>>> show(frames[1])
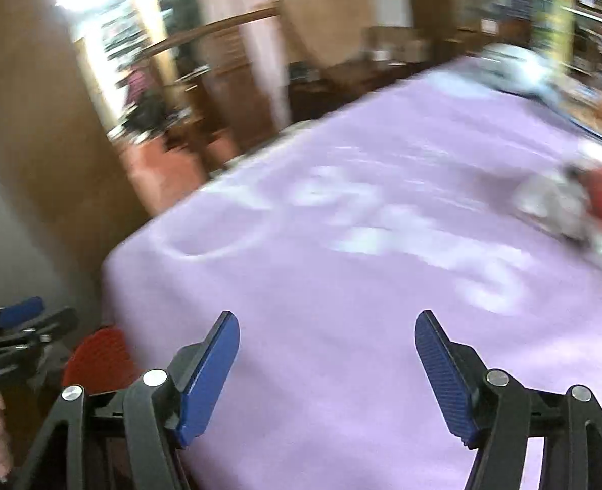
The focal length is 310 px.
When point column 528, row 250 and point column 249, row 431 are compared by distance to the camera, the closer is point column 249, row 431.
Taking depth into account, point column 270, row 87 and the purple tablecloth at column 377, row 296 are 182.2 centimetres apart.
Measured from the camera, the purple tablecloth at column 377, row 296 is 22.0 centimetres away.
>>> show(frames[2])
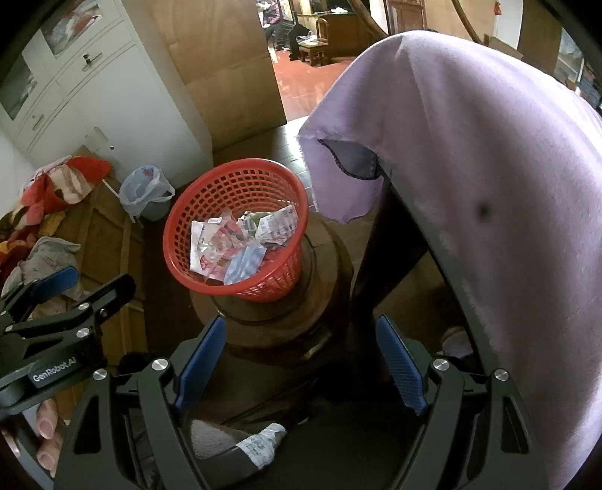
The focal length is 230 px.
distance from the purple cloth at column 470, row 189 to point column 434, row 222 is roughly 3.5 centimetres
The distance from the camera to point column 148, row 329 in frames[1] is 23.4 centimetres.
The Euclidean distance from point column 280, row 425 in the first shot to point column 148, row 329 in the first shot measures 13.9 centimetres.
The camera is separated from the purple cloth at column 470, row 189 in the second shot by 8.1 centimetres.
